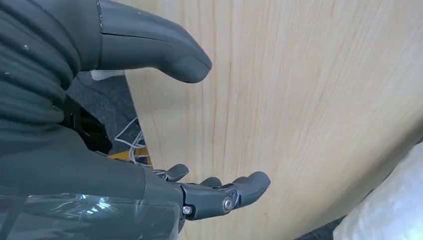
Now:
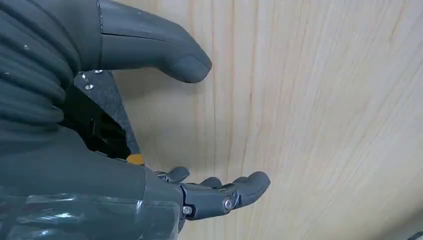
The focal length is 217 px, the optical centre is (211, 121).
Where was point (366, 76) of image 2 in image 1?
[317, 46]
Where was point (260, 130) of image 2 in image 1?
[240, 96]
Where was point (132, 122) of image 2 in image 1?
[133, 93]
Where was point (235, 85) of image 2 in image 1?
[218, 56]
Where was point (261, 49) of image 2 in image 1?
[237, 24]
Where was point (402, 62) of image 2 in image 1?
[341, 34]
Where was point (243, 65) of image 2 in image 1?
[224, 38]
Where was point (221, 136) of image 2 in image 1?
[208, 103]
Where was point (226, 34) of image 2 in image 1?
[210, 12]
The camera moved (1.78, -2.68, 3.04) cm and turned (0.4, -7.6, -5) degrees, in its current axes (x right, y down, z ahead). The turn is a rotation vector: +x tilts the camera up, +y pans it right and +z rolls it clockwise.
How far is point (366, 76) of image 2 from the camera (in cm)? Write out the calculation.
In image 1: (317, 46)
Lens distortion: small
Without the rotation = (317, 46) rotated by (-0.4, 7.6, 5) degrees = (362, 53)
Parallax in y = 53 - 76 = -23 px
Pixels from centre = 53 - 121 = -68 px
Depth = (focal length * move down - pixels from centre * move ahead) / parallax = (217 * (-2.68) - (-68) * 3.04) / (-23) = (-581.56 - (-206.72)) / (-23) = -374.84 / (-23) = 16.3 cm
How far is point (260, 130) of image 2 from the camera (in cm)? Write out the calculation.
In image 1: (240, 96)
Lens distortion: small
Without the rotation = (240, 96) rotated by (-0.4, 7.6, 5) degrees = (272, 101)
Parallax in y = 101 - 130 = -29 px
Pixels from centre = 101 - 121 = -20 px
Depth = (focal length * move down - pixels from centre * move ahead) / parallax = (217 * (-2.68) - (-20) * 3.04) / (-29) = (-581.56 - (-60.8)) / (-29) = -520.76 / (-29) = 18.0 cm
